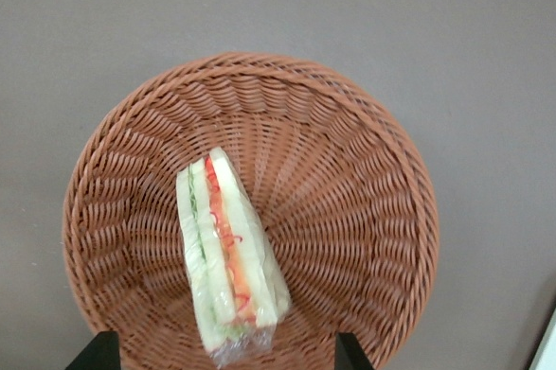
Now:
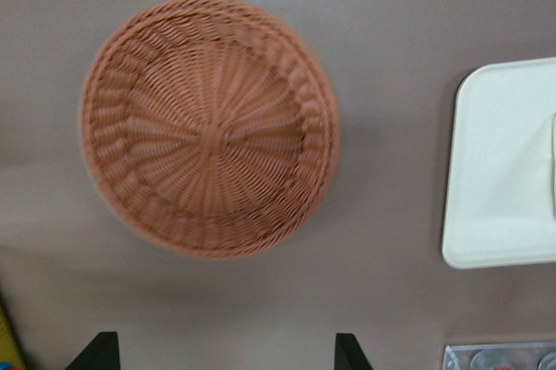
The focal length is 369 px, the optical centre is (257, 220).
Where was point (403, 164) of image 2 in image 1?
[473, 349]
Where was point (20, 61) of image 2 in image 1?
[33, 55]
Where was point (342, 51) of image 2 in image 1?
[445, 192]
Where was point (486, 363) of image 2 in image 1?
out of view
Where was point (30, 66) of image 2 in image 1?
[44, 67]
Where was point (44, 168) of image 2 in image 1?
[0, 197]
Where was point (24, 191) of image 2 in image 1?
out of view
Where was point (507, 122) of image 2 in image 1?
out of view
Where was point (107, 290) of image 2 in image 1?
out of view
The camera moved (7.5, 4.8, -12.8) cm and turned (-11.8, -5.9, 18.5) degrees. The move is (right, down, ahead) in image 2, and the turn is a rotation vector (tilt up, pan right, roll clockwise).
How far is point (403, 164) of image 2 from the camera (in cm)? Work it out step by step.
In image 1: (473, 349)
Lens distortion: small
With the camera's turn undone = (473, 349) rotated by (11.8, 5.9, -18.5) degrees = (539, 193)
Shift in x = 539 − 403 = 136 px
Pixels from centre = 539 − 257 = 282 px
Depth = (focal length × move right − pixels from centre × move ahead) ÷ shift = (369 × 7.5 − 282 × (-12.8)) ÷ 136 = (2767.5 − (-3609.6)) ÷ 136 = 6377.1 ÷ 136 = 46.9 cm
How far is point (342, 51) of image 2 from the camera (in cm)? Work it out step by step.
In image 1: (445, 192)
Lens distortion: small
With the camera's turn undone = (445, 192) rotated by (11.8, 5.9, -18.5) degrees = (474, 37)
Shift in x = 474 − 342 = 132 px
Pixels from centre = 474 − 257 = 217 px
Depth = (focal length × move right − pixels from centre × move ahead) ÷ shift = (369 × 7.5 − 217 × (-12.8)) ÷ 132 = (2767.5 − (-2777.6)) ÷ 132 = 5545.1 ÷ 132 = 42.0 cm
